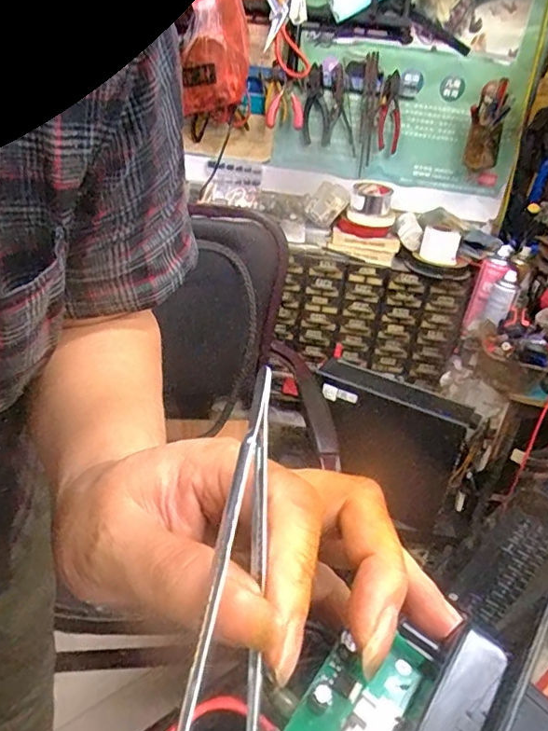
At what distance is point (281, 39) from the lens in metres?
1.156

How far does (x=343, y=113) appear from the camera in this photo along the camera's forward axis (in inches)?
47.95

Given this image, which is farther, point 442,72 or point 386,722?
point 442,72

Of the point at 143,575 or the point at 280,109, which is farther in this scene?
the point at 280,109

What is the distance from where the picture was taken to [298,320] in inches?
50.92

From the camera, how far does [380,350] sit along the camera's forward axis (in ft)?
4.291

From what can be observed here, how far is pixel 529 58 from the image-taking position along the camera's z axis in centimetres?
116.8

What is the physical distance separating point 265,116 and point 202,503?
1.213 metres

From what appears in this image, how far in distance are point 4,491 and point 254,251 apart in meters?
0.860

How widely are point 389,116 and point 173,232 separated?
3.367 feet

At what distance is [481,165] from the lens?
1.207 m

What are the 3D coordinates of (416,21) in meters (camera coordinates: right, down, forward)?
(0.298, -0.721, 1.135)

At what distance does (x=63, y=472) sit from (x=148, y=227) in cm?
15.8

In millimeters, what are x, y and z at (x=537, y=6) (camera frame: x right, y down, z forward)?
(550, -748, 1131)

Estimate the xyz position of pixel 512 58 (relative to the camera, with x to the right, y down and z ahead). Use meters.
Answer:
(0.527, -0.679, 1.201)

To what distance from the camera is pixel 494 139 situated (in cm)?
118.9

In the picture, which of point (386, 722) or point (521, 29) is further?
point (521, 29)

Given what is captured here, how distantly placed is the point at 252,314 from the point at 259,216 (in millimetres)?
216

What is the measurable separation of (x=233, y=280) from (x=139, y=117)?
860 mm

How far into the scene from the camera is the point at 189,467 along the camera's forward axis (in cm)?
20.0

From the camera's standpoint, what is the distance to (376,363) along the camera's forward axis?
4.351 feet
